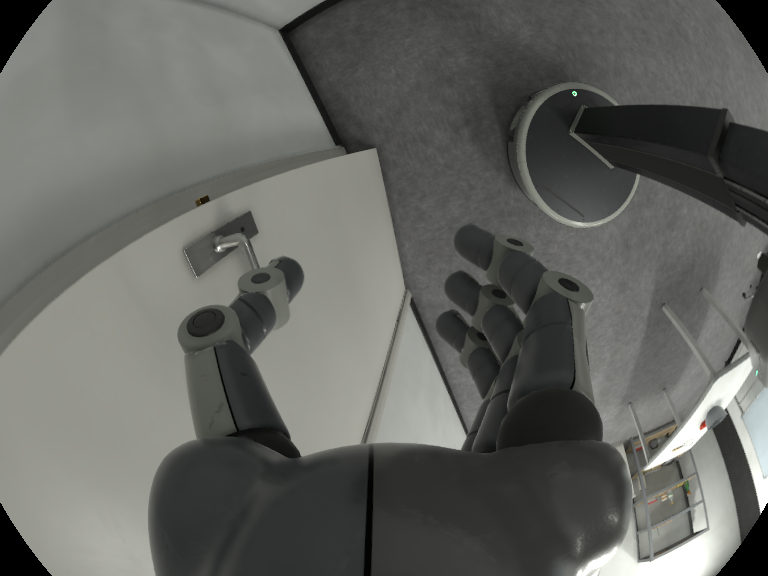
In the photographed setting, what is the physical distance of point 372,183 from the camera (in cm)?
103.5

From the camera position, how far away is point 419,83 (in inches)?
36.17

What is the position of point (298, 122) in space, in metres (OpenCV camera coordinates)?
(-0.326, -0.631, 0.838)

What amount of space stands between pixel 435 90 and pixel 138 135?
1.10 metres

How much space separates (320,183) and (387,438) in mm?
894

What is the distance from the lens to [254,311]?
0.11 m

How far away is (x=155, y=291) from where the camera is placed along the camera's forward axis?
0.735 ft

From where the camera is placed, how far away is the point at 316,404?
21.28 inches

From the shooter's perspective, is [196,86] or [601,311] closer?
[196,86]

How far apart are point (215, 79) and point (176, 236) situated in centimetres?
60.2

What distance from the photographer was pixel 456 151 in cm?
106.0

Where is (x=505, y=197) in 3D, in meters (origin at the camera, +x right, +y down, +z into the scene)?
(0.577, -0.430, 1.118)

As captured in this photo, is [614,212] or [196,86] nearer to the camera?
[196,86]

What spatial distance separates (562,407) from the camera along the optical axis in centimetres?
4.0

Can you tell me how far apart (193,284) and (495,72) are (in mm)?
1298

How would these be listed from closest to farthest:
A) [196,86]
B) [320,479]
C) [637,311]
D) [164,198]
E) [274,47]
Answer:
[320,479] < [164,198] < [196,86] < [274,47] < [637,311]

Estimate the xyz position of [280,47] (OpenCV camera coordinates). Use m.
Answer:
(-0.470, -1.093, 0.785)

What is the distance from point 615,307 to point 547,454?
6.251 feet

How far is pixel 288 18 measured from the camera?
0.72 m

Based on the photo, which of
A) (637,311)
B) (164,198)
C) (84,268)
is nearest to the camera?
(84,268)

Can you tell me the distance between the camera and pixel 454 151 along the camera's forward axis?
3.484 ft

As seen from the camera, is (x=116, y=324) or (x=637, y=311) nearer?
(x=116, y=324)

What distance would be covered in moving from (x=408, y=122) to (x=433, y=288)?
887 mm
